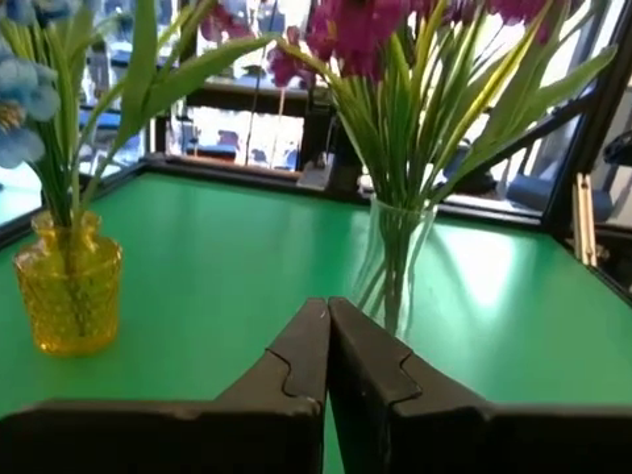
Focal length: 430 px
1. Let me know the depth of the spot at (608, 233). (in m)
around 0.759 m
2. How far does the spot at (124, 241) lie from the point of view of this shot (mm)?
around 503 mm
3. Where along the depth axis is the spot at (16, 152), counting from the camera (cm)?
around 14.8 cm
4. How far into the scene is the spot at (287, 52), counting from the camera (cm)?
around 26.4 cm
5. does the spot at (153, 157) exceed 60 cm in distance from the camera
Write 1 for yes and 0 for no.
1
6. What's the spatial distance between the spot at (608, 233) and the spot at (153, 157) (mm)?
around 829 mm
